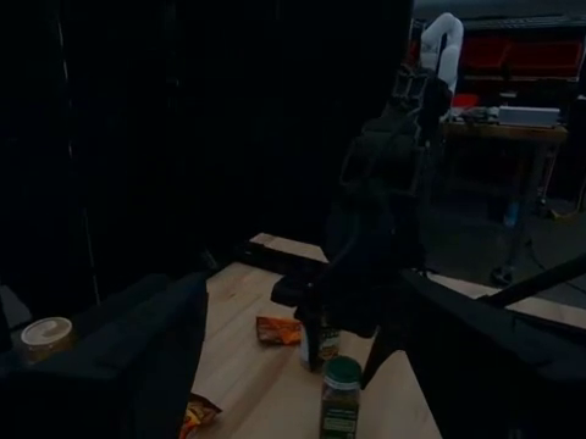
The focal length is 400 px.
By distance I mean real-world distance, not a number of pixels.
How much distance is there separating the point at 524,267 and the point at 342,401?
8.375 feet

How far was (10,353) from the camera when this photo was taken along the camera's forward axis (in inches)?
21.07

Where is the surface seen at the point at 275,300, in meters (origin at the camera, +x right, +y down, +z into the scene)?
(-0.021, 0.090, 0.437)

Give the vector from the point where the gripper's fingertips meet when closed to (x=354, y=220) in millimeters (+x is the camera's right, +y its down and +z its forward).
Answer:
(51, -19, 243)

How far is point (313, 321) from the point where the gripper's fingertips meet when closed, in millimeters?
328

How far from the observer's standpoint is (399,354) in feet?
2.132

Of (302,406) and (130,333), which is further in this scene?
(302,406)

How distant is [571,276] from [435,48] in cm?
208.4

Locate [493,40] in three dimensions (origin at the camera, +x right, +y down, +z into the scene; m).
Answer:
(1.628, -1.457, 3.321)

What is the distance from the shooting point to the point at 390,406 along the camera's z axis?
21.48 inches

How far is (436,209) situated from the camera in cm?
289.4

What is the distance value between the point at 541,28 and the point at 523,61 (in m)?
0.276

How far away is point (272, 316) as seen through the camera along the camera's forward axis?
0.728 meters

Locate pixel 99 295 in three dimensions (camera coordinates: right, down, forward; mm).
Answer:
(-885, 348, 1739)

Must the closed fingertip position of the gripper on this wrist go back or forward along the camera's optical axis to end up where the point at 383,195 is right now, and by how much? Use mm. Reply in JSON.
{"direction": "forward", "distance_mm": 246}

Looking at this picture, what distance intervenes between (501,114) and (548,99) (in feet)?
1.153

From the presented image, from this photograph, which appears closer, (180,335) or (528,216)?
(180,335)

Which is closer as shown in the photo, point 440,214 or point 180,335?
point 180,335

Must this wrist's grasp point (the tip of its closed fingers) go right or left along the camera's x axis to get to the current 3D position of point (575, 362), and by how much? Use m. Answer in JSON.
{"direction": "right", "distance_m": 0.041}

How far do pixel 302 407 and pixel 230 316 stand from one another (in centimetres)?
24.2

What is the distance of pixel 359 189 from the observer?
358 millimetres

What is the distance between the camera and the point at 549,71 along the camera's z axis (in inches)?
131.54

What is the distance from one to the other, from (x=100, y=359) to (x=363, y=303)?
0.328 meters

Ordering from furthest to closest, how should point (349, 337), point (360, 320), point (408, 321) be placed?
1. point (349, 337)
2. point (360, 320)
3. point (408, 321)

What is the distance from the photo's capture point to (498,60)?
10.911ft

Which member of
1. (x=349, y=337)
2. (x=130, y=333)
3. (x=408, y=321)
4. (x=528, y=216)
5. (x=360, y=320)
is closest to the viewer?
(x=130, y=333)

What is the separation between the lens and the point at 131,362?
0.194 feet
